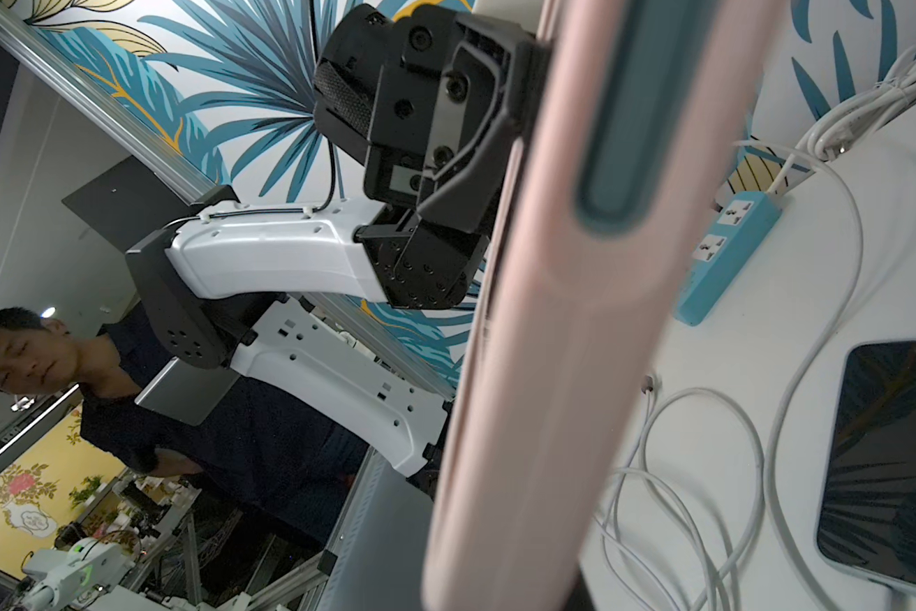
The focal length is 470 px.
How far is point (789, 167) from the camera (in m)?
0.548
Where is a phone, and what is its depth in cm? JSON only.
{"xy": [894, 517], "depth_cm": 27.3}
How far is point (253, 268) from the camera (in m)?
0.352
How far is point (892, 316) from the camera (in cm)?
35.7
